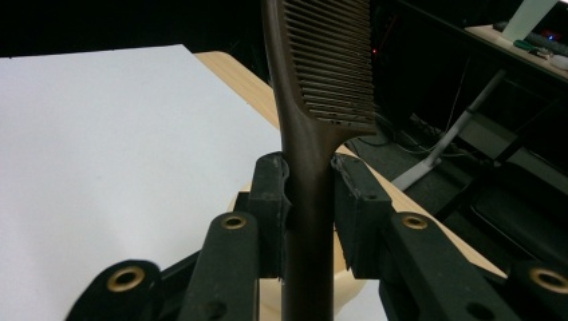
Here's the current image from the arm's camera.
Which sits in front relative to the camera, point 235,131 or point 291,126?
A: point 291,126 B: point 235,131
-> A: point 291,126
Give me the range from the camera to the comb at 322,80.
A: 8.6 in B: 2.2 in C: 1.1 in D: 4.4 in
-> D: 4.4 in
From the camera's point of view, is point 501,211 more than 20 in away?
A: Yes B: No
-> A: Yes
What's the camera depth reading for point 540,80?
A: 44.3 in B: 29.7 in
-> B: 29.7 in
